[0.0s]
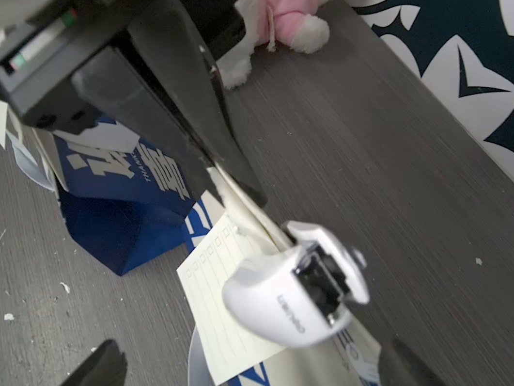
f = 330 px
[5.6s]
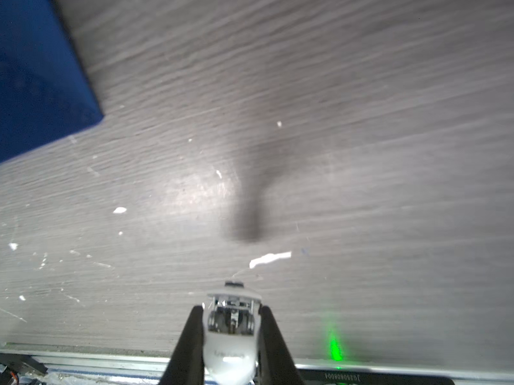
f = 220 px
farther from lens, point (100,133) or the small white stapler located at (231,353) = point (100,133)
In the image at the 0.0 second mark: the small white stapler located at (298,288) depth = 0.088 metres
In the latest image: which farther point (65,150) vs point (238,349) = point (65,150)
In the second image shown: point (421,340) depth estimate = 0.197 metres
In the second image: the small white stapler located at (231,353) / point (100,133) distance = 0.118 metres
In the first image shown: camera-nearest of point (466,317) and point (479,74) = point (466,317)
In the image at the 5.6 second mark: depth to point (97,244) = 0.161 metres
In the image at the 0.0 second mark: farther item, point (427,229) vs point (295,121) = point (295,121)
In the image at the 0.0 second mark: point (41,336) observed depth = 0.354 metres
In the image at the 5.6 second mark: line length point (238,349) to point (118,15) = 0.127 metres
